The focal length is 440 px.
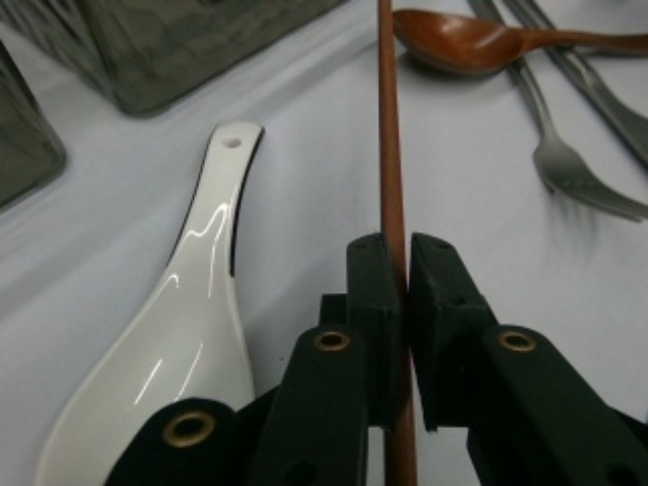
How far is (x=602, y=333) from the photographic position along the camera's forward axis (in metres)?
0.138

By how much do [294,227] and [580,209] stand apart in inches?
4.35

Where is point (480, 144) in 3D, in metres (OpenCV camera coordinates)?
(0.065, -0.040, 0.176)

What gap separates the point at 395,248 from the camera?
104mm

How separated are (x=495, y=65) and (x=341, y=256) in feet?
0.370

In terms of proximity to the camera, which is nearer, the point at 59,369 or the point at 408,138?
the point at 59,369

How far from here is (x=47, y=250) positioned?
14.0 cm

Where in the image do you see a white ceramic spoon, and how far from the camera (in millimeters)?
(181,294), 123 millimeters

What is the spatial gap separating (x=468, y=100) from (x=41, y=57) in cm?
17.5

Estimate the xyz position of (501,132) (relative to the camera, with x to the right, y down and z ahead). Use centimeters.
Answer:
(7.5, -4.7, 18.1)

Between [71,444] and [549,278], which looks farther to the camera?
[549,278]

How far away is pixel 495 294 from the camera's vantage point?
142mm

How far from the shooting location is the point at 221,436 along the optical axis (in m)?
0.055

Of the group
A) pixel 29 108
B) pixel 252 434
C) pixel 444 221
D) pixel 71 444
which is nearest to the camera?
pixel 252 434

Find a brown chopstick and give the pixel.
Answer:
(391,152)

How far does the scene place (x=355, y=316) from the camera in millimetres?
77

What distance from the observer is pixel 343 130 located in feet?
0.571

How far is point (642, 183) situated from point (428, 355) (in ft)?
0.508

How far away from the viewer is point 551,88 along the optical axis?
0.199m
